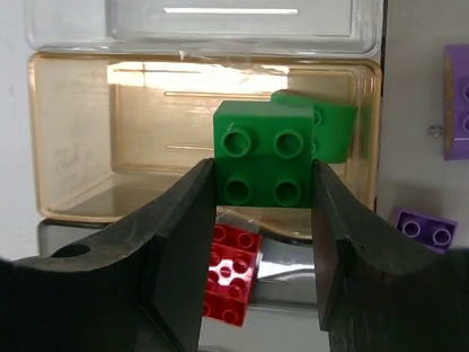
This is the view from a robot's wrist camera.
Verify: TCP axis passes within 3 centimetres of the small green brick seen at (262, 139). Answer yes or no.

Yes

